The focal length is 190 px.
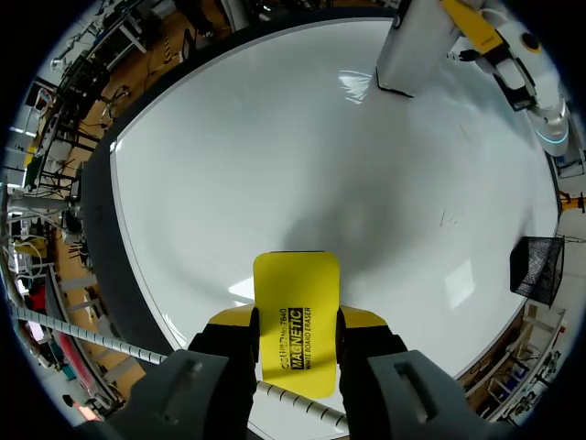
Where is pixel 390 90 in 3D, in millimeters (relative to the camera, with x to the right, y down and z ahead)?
(104, -150, 160)

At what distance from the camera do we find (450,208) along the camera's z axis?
0.155m

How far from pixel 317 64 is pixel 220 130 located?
0.439 ft

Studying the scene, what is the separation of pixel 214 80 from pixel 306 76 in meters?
0.113

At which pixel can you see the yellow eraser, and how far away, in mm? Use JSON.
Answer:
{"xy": [296, 294], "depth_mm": 98}

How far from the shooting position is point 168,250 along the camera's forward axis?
0.172 m

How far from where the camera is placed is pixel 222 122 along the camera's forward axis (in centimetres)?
17.0

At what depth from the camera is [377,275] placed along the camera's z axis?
0.523 feet

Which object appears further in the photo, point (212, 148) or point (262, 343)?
point (212, 148)

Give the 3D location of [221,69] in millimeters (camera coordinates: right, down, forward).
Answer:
(-97, -197, 172)

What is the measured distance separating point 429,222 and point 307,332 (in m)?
0.151

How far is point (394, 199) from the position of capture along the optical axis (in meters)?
0.159

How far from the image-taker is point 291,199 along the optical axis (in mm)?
165

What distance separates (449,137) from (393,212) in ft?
0.415

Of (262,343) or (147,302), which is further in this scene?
(147,302)

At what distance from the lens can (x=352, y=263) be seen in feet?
0.528

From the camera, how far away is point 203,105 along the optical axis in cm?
17.2

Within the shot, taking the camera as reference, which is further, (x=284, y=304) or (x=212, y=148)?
(x=212, y=148)
